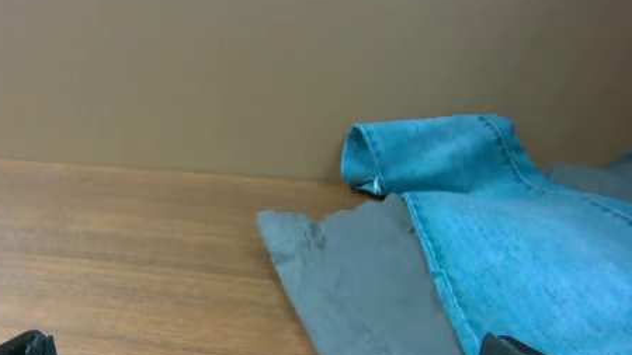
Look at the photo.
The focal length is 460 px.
### Depth estimate for the plain wall at (176, 35), please. Measure in inches. Answer in JSON.
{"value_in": 22.1}

### Depth estimate for pixel (110, 225), please. Measure in inches. Answer in JSON.
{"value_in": 19.1}

### Depth estimate for the jeans at (568, 260), please. Measure in inches. Answer in JSON.
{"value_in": 15.6}

